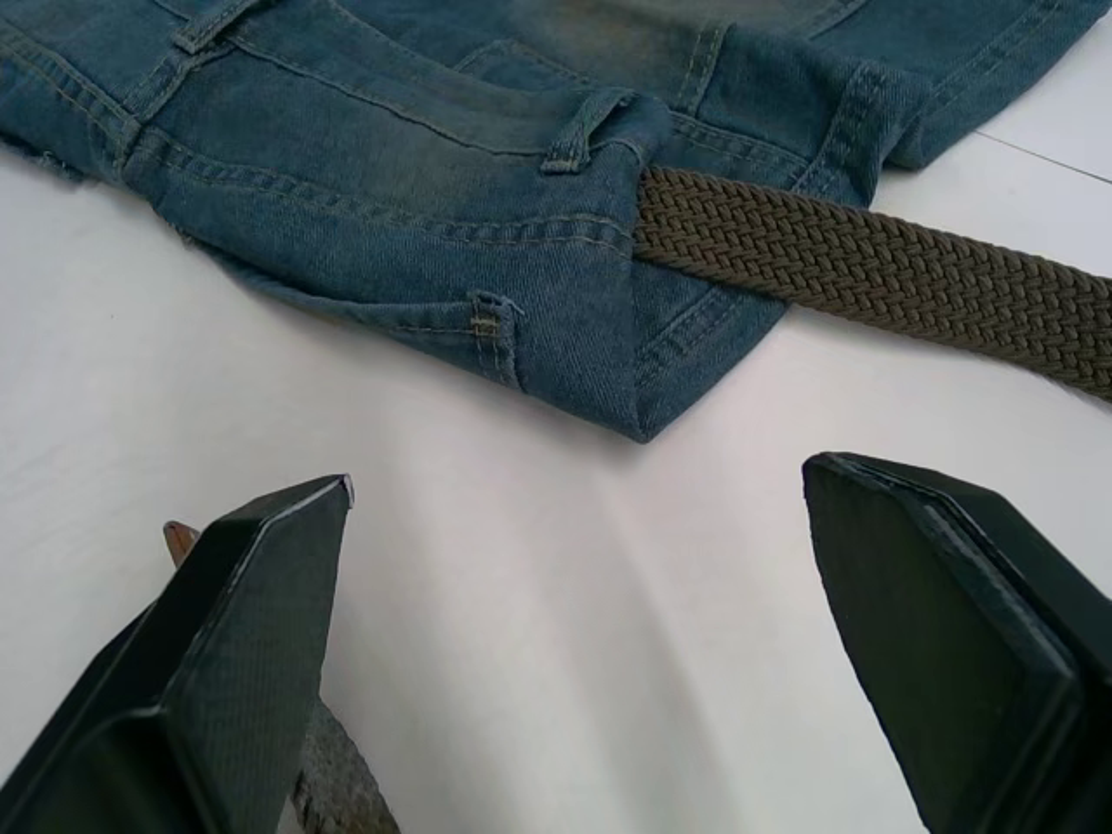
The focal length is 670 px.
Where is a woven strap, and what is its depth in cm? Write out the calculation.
Pixel: (866, 268)
Edge pixels: (866, 323), (898, 219)
Span in the image = √((898 − 866)² + (323 − 219)²) = 109 px
Actual span ≈ 3.4 cm
Distance = focal length × actual span / span in the image = 670 × 3.4 / 109 = 20.9 cm
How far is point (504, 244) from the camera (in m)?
0.203
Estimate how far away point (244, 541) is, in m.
0.071
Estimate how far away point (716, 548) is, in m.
0.185
